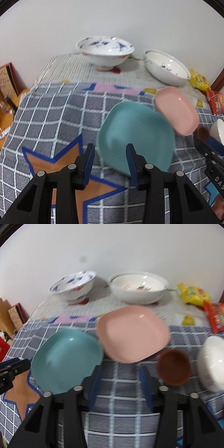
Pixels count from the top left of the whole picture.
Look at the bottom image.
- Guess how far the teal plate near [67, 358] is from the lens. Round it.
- Roughly 21 centimetres
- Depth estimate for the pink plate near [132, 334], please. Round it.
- Roughly 23 centimetres
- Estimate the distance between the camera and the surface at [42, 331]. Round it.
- Roughly 27 centimetres
